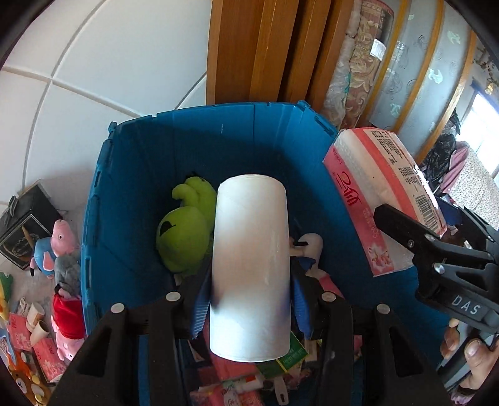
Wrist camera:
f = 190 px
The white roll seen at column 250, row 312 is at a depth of 83 millimeters.
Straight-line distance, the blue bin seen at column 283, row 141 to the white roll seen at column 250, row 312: 429 millimeters.
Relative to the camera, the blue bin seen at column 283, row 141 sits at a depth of 442 millimeters.
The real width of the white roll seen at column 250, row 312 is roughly 41 millimeters.
